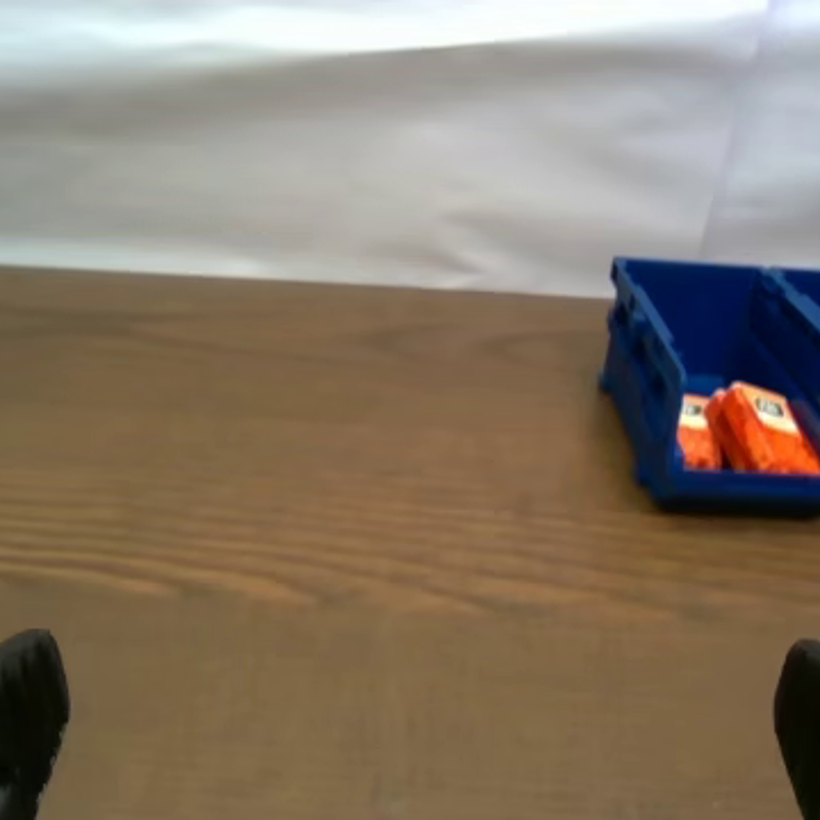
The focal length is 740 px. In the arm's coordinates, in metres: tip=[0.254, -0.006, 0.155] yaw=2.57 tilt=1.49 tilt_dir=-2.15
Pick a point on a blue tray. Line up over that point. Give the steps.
Blue tray: pixel (711, 326)
Spot straight below the gripper: below the image
Gap right in the image ≈ 0.180 m
Gap up in the image ≈ 0.382 m
Image right, in the arm's axes = (cos(yaw), sin(yaw)) = (cos(2.57), sin(2.57)) = (-0.841, 0.541)
Image up, in the arm's axes = (-sin(yaw), cos(yaw)) = (-0.541, -0.841)
Move = gap right * image right + gap up * image up = 0.180 * (-0.841, 0.541) + 0.382 * (-0.541, -0.841) = (-0.358, -0.224) m
New position = tip + move = (0.254, -0.006) + (-0.358, -0.224) = (-0.104, -0.230) m
Distance to move = sqrt((-0.358)^2 + (-0.224)^2) = 0.422 m
Lined up before the move (within 0.02 m)? 0.422 >= 0.02, so no
